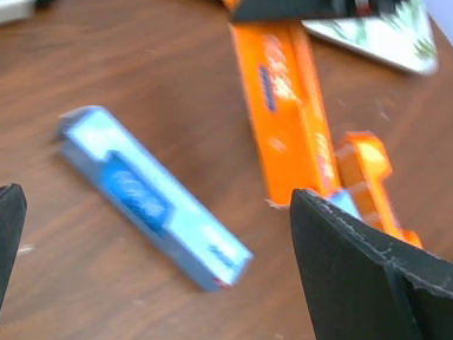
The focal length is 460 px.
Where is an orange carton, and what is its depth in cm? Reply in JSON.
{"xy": [280, 74], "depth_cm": 31.4}
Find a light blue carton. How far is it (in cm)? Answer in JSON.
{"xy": [119, 167], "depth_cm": 33.4}
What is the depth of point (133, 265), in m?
0.340
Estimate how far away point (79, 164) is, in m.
0.343
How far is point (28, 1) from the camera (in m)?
0.380
